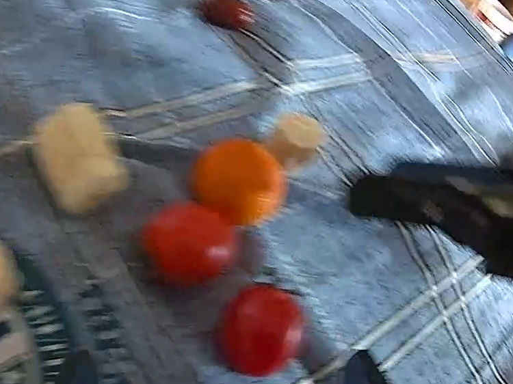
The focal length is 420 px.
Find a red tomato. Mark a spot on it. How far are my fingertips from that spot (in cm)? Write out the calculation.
Where the fingertips would meet: at (218, 355), depth ≈ 13.1 cm
Red tomato: at (261, 326), depth ≈ 14.4 cm
Ahead = object depth − fingertip depth = 14.4 − 13.1 = 1.3 cm
Right of the fingertips ≈ 1.5 cm
Down from the fingertips ≈ -0.7 cm
Distance = √(ahead² + right² + down²) = √(1.3² + 1.5² + (-0.7)²) = 2.1 cm
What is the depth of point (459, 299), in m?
0.20
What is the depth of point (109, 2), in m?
0.21
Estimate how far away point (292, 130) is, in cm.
18.3
